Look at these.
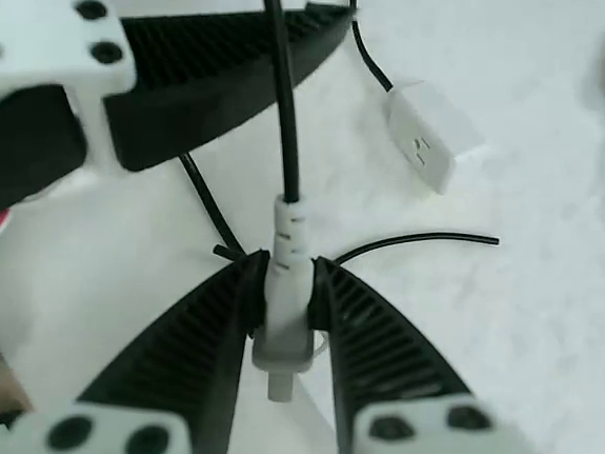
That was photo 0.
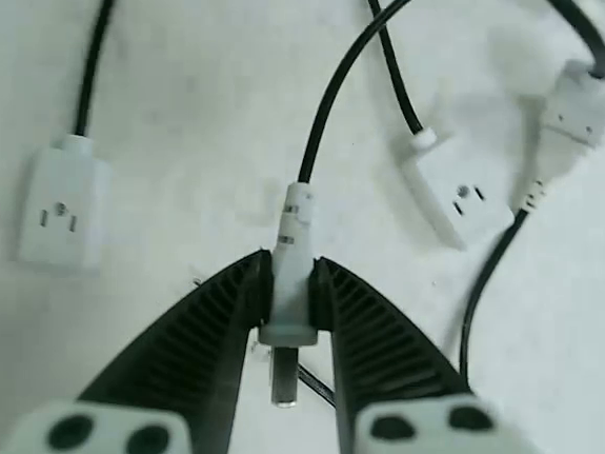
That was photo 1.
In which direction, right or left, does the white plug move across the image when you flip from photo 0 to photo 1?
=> left
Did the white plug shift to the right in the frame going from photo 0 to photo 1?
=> no
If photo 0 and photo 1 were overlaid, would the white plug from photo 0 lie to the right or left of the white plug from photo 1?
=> right
